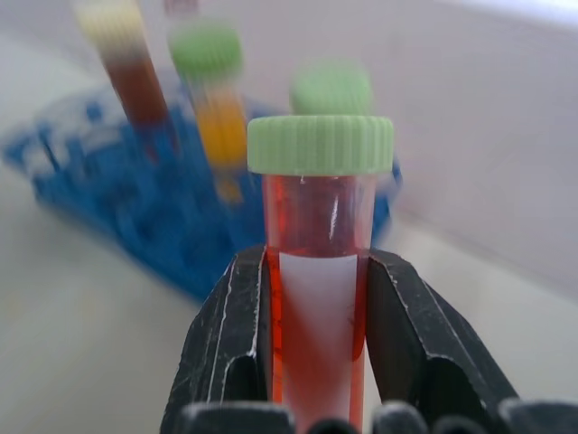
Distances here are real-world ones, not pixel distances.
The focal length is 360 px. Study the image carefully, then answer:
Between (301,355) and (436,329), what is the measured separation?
0.122ft

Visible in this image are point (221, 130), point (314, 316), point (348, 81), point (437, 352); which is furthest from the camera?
point (221, 130)

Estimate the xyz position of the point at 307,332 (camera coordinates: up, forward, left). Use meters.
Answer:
(-0.028, 0.085, -0.005)

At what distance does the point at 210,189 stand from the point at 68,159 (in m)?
0.11

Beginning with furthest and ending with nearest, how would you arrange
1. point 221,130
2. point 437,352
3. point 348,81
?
point 221,130 > point 348,81 > point 437,352

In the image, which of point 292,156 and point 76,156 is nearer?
point 292,156

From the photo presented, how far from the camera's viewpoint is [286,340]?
0.09m

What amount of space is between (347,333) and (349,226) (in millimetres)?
27

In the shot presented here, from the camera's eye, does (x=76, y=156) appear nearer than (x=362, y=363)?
No

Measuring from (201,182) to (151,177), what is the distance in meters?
0.03

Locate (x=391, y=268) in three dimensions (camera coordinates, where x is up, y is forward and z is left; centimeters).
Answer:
(-1.2, 7.9, -2.4)

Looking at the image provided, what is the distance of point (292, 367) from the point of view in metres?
0.09

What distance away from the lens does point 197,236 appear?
20.1cm

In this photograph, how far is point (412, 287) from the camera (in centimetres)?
7.2

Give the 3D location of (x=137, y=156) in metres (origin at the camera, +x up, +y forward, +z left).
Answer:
(0.040, 0.238, 0.099)

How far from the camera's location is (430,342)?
5.9 centimetres

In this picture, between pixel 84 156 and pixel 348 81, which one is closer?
pixel 348 81

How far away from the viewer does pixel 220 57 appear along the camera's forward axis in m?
0.17

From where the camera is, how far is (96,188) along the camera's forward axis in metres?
0.22

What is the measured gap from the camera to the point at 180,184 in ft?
0.73

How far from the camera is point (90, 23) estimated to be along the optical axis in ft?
0.62

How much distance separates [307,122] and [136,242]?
15.8 centimetres

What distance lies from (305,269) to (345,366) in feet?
0.10
